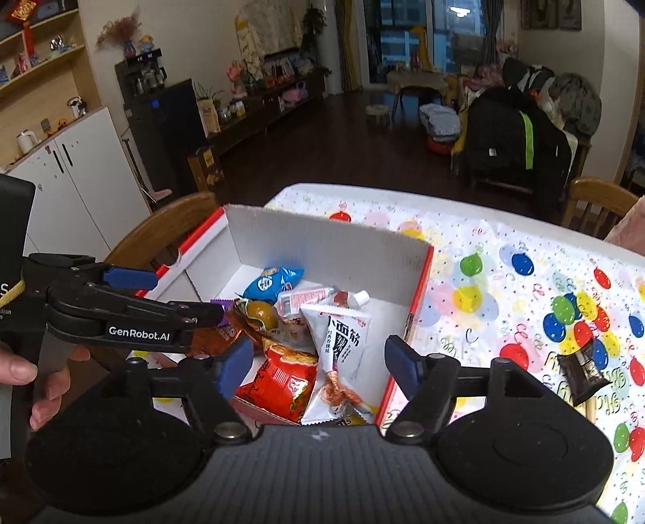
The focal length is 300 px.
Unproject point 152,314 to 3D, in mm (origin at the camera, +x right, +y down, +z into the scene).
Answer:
(-88, 24, 142)

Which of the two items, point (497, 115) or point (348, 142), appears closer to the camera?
point (497, 115)

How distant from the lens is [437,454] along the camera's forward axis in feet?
0.155

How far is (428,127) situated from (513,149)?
39.11 inches

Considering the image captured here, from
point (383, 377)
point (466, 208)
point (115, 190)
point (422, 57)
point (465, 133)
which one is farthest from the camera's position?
point (422, 57)

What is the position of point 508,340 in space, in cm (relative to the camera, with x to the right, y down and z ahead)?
(23.3, 8.8, 31.0)

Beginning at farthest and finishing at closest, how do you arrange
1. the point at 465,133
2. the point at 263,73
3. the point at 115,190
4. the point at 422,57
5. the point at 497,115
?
the point at 422,57, the point at 263,73, the point at 465,133, the point at 115,190, the point at 497,115

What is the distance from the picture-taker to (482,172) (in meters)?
1.568

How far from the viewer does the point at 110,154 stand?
1.407 metres

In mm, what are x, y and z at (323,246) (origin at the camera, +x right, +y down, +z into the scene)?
(6, -27, 364)

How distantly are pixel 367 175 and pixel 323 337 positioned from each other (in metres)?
1.988

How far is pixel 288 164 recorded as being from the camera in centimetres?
234.1

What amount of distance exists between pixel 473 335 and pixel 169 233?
1.938 feet

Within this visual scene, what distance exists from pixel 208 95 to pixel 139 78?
2.887 ft

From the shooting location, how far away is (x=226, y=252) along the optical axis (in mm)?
417

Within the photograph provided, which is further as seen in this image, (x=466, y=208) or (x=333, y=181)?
(x=333, y=181)

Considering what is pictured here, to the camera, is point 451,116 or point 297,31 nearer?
point 451,116

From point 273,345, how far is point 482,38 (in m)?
4.826

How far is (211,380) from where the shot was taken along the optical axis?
0.078m

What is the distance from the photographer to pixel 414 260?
1.031 feet

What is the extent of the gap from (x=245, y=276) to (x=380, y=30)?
4.802 metres

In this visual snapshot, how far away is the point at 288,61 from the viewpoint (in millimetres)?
3229

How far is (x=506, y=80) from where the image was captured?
8.371 feet
